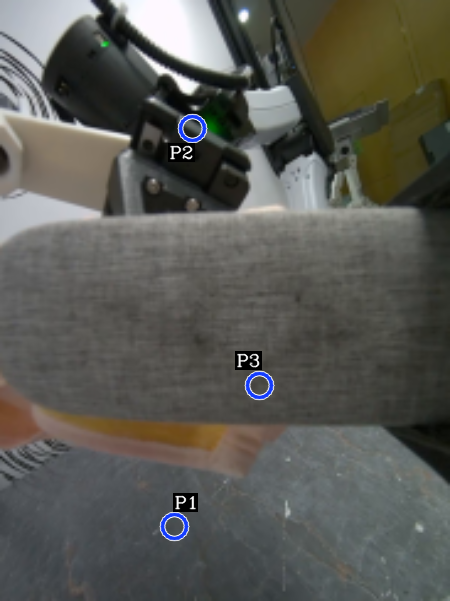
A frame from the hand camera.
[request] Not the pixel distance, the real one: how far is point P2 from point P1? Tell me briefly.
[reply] The segment joining point P2 and point P1 has a length of 37.6 cm.
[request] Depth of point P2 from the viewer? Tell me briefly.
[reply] Point P2 lies at roughly 14.2 cm from the camera.
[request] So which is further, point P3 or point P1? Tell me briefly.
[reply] Of point P3 and point P1, the one sitting further away is point P1.
